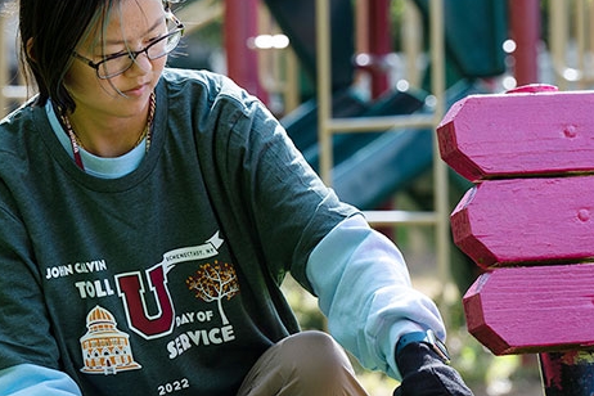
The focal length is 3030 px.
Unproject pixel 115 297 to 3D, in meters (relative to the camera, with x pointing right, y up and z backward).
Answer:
(-0.31, -0.17, -5.09)

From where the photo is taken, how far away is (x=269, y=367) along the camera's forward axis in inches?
200

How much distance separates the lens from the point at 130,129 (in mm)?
5173

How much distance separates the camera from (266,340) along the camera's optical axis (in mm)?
5331

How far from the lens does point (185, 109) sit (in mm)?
5269

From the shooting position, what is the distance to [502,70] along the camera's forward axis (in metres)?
12.8

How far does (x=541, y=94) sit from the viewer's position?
4985 mm

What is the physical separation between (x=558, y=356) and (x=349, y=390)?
1.19ft

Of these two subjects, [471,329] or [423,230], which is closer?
[471,329]

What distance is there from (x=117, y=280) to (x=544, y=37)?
149 feet

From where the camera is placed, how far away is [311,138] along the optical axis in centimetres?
1392

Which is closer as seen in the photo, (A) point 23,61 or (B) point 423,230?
(A) point 23,61

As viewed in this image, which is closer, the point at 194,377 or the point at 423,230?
the point at 194,377

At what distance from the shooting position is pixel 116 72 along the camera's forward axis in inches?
192

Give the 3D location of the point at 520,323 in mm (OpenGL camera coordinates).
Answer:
(356, -200, -4835)

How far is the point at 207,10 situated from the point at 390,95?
2.35 metres

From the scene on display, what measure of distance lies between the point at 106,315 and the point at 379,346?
0.62m

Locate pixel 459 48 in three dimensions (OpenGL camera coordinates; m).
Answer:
(0.67, 0.62, -12.54)

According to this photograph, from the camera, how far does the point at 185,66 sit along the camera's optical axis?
19.5 metres

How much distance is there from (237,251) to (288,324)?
12.0 inches

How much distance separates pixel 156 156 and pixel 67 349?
367 mm
